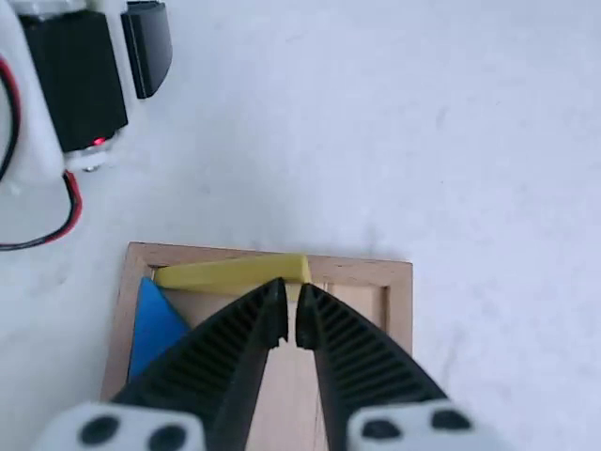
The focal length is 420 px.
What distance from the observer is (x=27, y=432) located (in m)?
0.184

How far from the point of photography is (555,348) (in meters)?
0.182

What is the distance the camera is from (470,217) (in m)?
0.195

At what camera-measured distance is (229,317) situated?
109 millimetres

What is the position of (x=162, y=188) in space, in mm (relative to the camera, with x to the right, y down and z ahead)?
(-71, -18, 204)

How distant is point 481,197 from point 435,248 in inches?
1.29

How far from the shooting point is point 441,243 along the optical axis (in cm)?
19.3

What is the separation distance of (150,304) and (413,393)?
140 mm

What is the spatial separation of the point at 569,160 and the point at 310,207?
0.122 meters

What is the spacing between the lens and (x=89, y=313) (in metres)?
0.193

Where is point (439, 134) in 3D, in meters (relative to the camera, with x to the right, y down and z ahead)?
(0.062, -0.044, 0.204)

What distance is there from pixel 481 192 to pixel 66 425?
0.181 meters

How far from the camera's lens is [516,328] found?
0.603ft

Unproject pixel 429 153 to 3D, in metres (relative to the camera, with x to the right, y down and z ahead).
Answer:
(0.057, -0.034, 0.202)

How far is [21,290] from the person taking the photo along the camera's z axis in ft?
0.645

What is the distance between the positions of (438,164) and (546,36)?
8.7 cm

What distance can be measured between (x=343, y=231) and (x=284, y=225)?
0.028 meters

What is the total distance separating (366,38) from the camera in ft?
0.710
